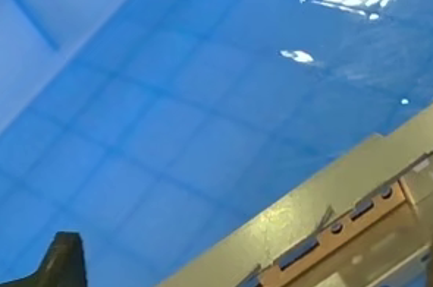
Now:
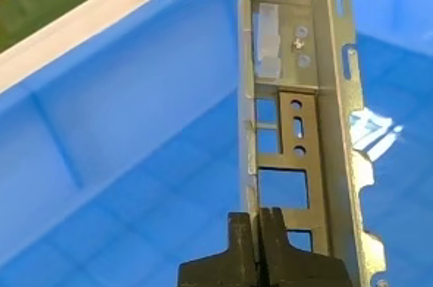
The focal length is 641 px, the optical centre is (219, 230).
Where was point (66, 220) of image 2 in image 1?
[48, 87]
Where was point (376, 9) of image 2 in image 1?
out of view
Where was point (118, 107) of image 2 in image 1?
out of view
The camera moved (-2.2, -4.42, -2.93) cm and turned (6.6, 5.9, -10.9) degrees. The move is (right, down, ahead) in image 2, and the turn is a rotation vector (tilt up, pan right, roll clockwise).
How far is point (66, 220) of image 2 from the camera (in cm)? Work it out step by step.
Match in image 1: (48, 87)
Lens distortion: small
Corrected for the turn = (48, 87) rotated by (-6.6, -5.9, 10.9) degrees = (4, 123)
Disparity in y = 123 - 220 = -97 px
Pixels from centre = 123 - 230 = -107 px
Depth = (focal length · move down - pixels from centre · move ahead) / disparity = (641 · (-4.42) - (-107) · (-2.93)) / (-97) = (-2833.22 - 313.51) / (-97) = -3146.73 / (-97) = 32.4 cm
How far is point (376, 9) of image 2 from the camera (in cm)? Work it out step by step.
Match in image 1: out of view, so can't triangulate
Depth ≈ 37.2 cm
